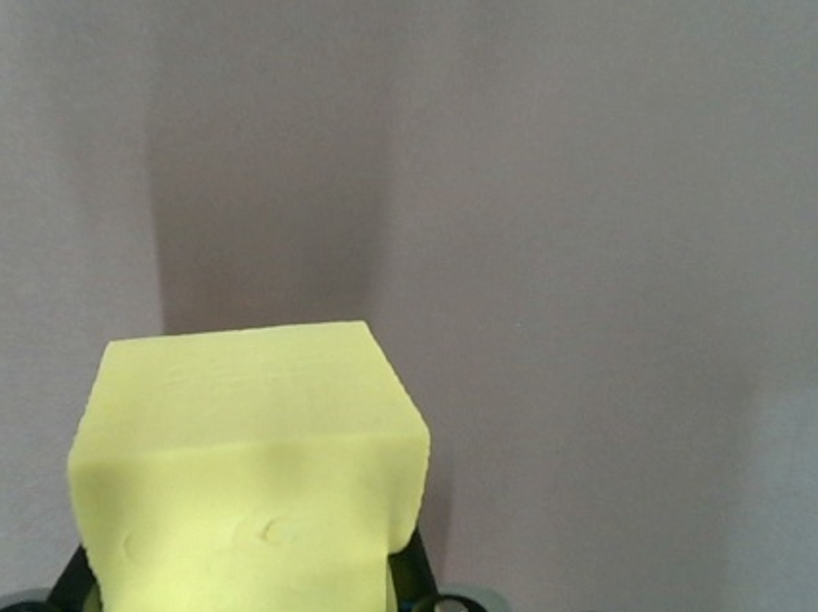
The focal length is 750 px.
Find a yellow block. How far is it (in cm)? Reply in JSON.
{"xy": [250, 463], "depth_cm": 12.5}
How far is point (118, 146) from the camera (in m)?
0.215
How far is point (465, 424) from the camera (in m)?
0.259
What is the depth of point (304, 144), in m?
0.225
